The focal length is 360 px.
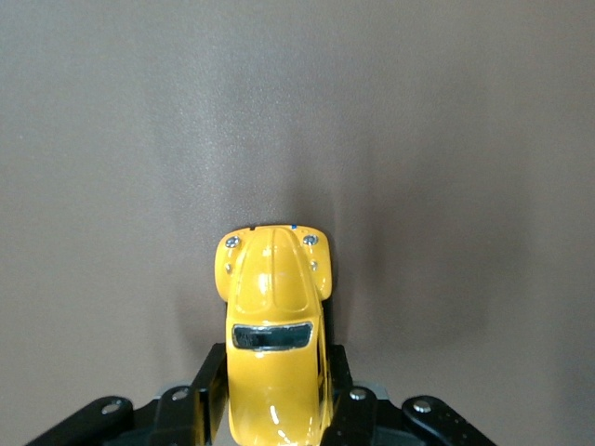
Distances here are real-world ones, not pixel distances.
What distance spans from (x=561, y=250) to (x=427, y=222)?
0.06 meters

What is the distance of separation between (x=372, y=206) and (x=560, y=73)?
0.295 ft

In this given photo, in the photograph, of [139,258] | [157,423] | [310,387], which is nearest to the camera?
[157,423]

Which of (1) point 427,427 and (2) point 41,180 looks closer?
(1) point 427,427

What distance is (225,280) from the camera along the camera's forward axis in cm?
14.4

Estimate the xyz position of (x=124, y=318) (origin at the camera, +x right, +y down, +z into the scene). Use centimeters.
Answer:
(-7.9, 4.1, 16.0)

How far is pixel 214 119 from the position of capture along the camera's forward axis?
0.483ft

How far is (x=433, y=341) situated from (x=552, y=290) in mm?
55

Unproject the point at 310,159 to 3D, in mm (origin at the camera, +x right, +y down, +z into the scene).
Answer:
(4, -28, 149)

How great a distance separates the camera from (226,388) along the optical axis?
0.15 m

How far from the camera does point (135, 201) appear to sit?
0.15 m

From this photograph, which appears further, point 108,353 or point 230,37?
point 108,353

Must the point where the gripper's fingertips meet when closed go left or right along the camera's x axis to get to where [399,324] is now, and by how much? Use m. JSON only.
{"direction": "right", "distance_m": 0.054}

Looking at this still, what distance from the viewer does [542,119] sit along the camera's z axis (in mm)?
144

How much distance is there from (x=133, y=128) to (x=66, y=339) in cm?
10.0

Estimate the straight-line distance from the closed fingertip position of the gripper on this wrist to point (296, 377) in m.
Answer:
0.04

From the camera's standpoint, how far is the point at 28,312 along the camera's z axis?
161mm

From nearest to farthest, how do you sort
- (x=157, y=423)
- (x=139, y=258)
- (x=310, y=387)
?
(x=157, y=423) < (x=310, y=387) < (x=139, y=258)

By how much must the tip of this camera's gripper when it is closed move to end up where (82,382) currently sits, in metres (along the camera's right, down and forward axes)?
(-0.091, 0.010, 0.001)

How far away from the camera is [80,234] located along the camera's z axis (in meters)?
0.15

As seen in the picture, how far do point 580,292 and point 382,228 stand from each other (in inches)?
3.55

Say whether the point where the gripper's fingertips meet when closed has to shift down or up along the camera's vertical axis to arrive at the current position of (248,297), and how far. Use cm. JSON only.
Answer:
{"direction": "up", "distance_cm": 3.6}

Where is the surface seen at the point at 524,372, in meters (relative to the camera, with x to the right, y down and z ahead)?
(0.100, 0.065, 0.160)

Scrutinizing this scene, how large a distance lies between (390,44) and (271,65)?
4.8 centimetres

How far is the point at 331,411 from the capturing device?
0.13m

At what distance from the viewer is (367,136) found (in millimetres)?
147

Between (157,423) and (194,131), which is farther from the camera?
(194,131)
